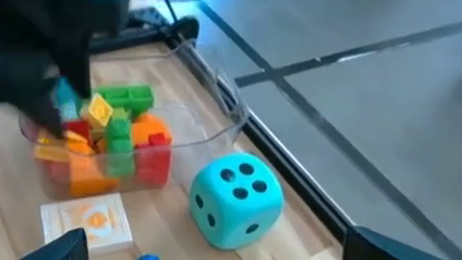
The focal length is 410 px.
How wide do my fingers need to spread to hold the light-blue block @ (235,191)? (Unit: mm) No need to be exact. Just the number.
105
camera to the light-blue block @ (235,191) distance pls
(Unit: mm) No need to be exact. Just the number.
444
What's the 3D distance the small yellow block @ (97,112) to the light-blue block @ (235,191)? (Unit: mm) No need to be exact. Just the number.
205
